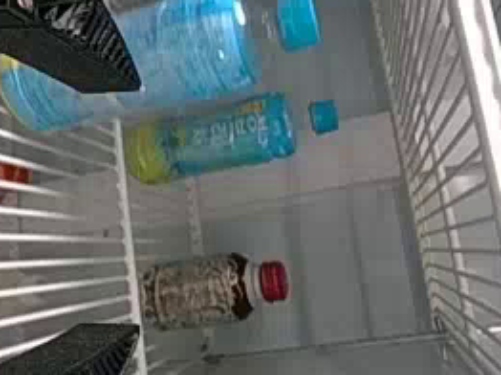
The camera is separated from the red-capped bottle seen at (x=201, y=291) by 36 centimetres.
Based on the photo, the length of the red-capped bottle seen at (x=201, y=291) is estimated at 13 centimetres.
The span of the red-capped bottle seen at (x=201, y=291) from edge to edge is 6 centimetres.
